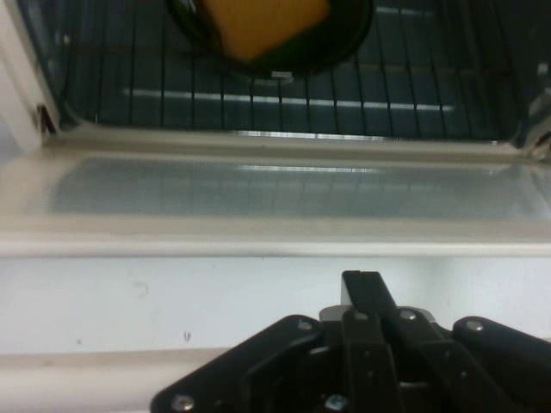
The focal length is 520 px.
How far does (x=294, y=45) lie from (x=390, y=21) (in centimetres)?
14.1

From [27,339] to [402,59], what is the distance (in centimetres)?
41.4

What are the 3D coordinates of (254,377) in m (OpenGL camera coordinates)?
(-0.005, -0.037, -0.113)

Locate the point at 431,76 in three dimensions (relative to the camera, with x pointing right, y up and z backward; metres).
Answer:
(0.154, 0.129, -0.519)

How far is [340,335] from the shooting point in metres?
0.133

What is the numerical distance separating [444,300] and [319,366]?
343mm

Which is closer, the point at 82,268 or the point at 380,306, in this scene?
the point at 380,306

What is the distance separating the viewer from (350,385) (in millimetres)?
101

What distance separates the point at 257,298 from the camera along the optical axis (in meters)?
0.418

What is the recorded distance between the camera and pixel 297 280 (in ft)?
1.407

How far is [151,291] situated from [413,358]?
31.6 cm

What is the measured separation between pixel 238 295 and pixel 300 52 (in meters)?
0.214

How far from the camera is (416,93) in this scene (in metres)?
0.507

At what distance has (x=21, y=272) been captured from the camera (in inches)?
15.58

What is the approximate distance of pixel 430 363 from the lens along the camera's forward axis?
0.109 metres

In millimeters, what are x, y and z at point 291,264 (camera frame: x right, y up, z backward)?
(13, -49, -433)

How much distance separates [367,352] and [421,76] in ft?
1.481

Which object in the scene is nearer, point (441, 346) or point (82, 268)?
point (441, 346)

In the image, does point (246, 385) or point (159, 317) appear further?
point (159, 317)

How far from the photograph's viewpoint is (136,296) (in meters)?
0.403

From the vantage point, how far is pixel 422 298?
441 millimetres
